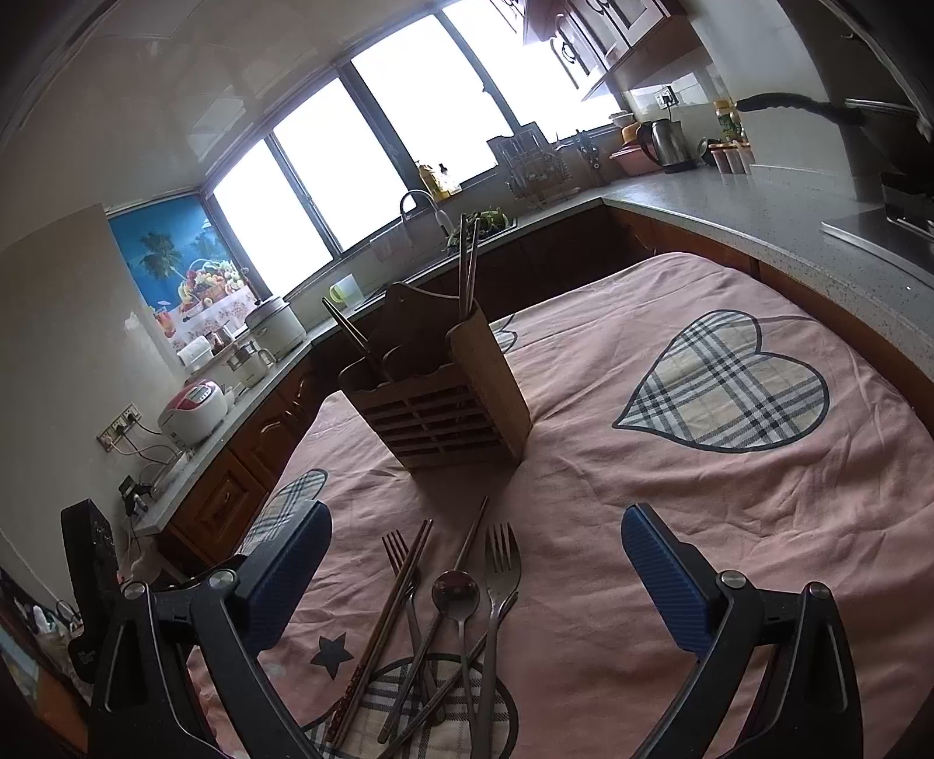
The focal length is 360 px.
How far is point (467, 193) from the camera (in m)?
1.639
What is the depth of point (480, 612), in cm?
21.8
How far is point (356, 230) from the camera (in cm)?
200.4
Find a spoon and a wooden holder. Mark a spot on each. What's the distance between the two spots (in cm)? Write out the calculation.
Spoon: at (455, 594), depth ~ 22.0 cm
Wooden holder: at (445, 401), depth ~ 30.8 cm
Difference in the image plane ~ 13.1 cm
Depth difference = 30.8 - 22.0 = 8.8 cm
Distance = sqrt(difference in the image plane**2 + depth difference**2) = sqrt(13.1**2 + 8.8**2) = 15.8 cm
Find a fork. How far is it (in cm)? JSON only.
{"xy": [504, 565], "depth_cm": 24.3}
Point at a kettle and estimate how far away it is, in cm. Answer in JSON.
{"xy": [666, 135], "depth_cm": 93.3}
